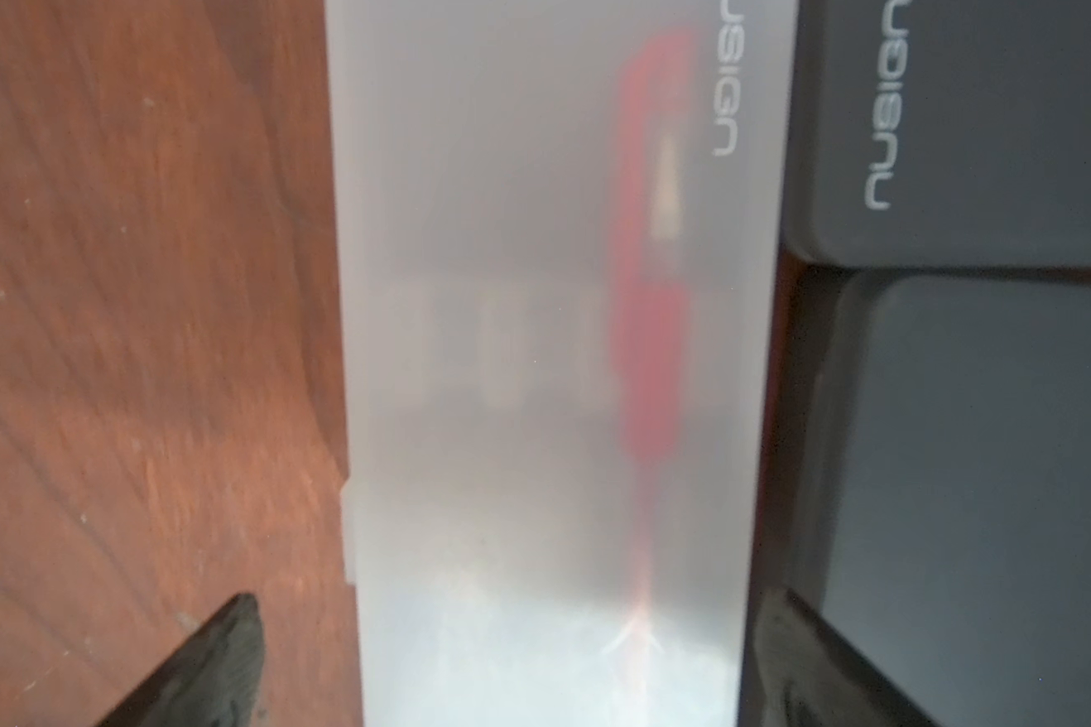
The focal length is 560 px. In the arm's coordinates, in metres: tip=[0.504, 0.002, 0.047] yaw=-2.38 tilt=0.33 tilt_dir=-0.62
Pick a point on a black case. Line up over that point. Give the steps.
Black case: at (1065, 511)
Spot straight below the gripper: (519, 569)
Gap right in the picture ≈ 0.091 m
Gap up in the picture ≈ 0.016 m
Picture right, in the arm's axes = (cos(yaw), sin(yaw)) = (cos(-2.38), sin(-2.38)) = (-0.724, -0.690)
Picture up, in the arm's axes = (-sin(yaw), cos(yaw)) = (0.690, -0.724)
Move = gap right · picture right + gap up · picture up = 0.091 · (-0.724, -0.690) + 0.016 · (0.690, -0.724) = (-0.055, -0.074) m
Target = tip + move = (0.504, 0.002) + (-0.055, -0.074) = (0.449, -0.072) m
Length of the move = √((-0.055)² + (-0.074)²) = 0.092 m
Lined up before moving (within 0.02 m)? 0.092 ≥ 0.02, so no
